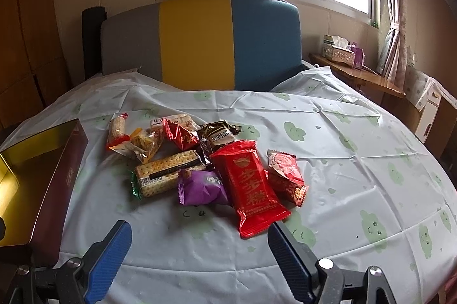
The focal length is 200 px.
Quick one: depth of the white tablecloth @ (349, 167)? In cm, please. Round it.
About 26 centimetres.

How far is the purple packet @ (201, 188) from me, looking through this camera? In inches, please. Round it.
About 8 inches.

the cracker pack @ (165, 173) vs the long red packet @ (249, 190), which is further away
The cracker pack.

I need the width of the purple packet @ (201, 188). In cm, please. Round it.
About 5 centimetres.

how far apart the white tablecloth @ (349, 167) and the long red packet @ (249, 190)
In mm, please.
About 201 millimetres.

